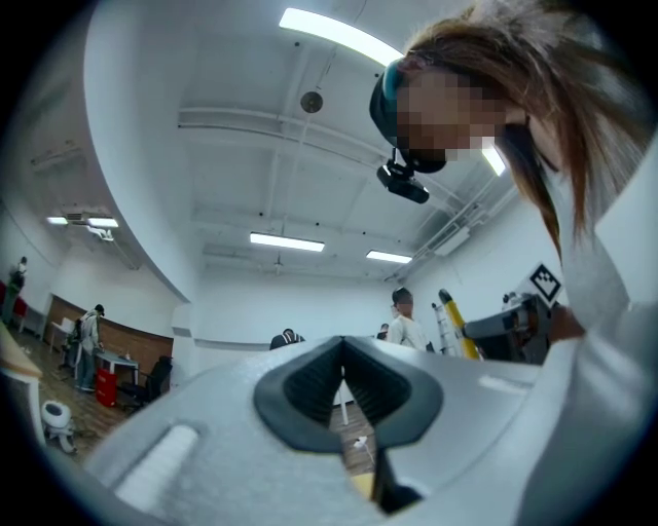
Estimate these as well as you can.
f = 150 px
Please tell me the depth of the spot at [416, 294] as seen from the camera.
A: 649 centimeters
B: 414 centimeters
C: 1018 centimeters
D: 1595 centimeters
B
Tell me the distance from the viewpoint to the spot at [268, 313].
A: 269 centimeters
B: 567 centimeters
A
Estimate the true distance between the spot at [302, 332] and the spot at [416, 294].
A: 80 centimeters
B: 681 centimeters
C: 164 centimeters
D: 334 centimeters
D
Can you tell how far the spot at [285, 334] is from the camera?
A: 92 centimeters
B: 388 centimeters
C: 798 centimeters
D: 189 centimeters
D
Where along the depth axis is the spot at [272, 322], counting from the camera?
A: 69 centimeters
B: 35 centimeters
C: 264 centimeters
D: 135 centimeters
C
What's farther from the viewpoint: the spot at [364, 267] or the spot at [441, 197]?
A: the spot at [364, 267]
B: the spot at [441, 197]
A
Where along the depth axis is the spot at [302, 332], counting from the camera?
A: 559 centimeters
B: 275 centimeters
B
